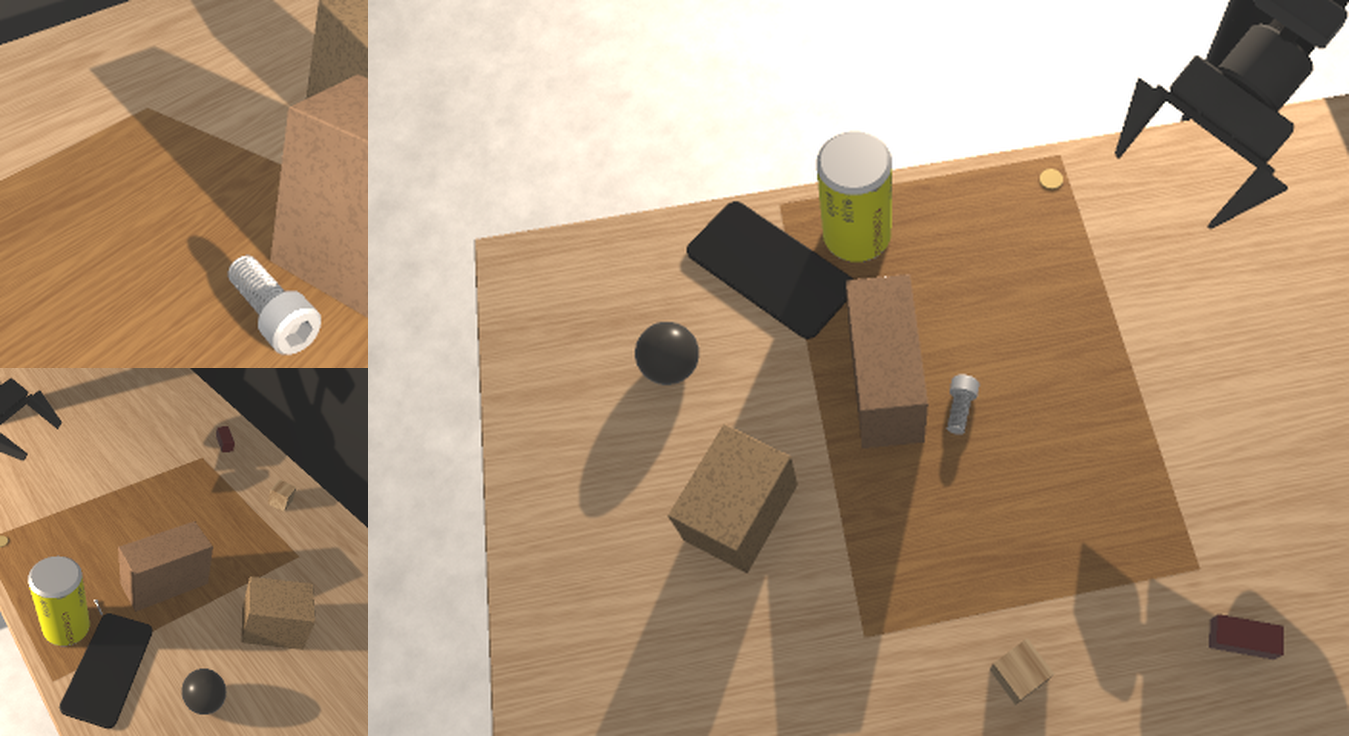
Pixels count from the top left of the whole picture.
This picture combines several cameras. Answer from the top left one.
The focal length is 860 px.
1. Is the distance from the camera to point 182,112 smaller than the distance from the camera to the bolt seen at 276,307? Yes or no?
No.
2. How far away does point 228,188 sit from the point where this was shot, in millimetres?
491 millimetres.
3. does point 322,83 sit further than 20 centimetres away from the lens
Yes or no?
Yes.
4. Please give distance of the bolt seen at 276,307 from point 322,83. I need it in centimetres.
23.0 centimetres.
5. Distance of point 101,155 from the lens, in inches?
20.3 inches.
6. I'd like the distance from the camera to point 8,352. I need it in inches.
14.7 inches.
